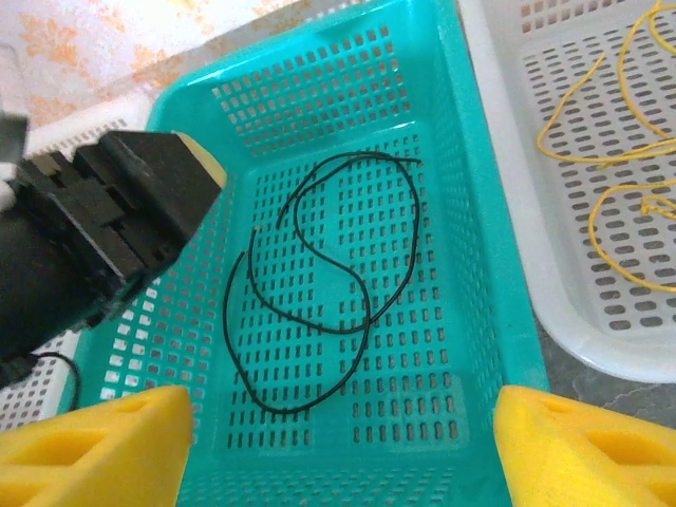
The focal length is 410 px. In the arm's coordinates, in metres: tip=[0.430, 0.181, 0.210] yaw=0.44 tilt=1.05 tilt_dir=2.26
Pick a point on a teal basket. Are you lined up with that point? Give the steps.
Teal basket: pixel (374, 76)
Going straight down, the gripper lands at: (466, 460)
Gap right in the image ~ -0.024 m
Gap up in the image ~ 0.289 m
Image right, in the arm's axes = (cos(yaw), sin(yaw)) = (cos(0.44), sin(0.44)) = (0.905, 0.426)
Image up, in the arm's axes = (-sin(yaw), cos(yaw)) = (-0.426, 0.905)
Move = gap right * image right + gap up * image up = -0.024 * (0.905, 0.426) + 0.289 * (-0.426, 0.905) = (-0.145, 0.251) m
Goal = tip + move = (0.430, 0.181) + (-0.145, 0.251) = (0.285, 0.432) m
Distance to move = sqrt((-0.145)**2 + 0.251**2) = 0.290 m
Lined up (within 0.02 m)? 0.290 >= 0.02, so no
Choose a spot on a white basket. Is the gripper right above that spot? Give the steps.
White basket: pixel (533, 48)
Going straight down, the gripper lands at: (466, 460)
Gap right in the image ~ 0.110 m
Gap up in the image ~ 0.322 m
Image right, in the arm's axes = (cos(yaw), sin(yaw)) = (cos(0.44), sin(0.44)) = (0.905, 0.426)
Image up, in the arm's axes = (-sin(yaw), cos(yaw)) = (-0.426, 0.905)
Move = gap right * image right + gap up * image up = 0.110 * (0.905, 0.426) + 0.322 * (-0.426, 0.905) = (-0.038, 0.338) m
Goal = tip + move = (0.430, 0.181) + (-0.038, 0.338) = (0.392, 0.519) m
Distance to move = sqrt((-0.038)**2 + 0.338**2) = 0.340 m
Lined up (within 0.02 m)? 0.340 >= 0.02, so no
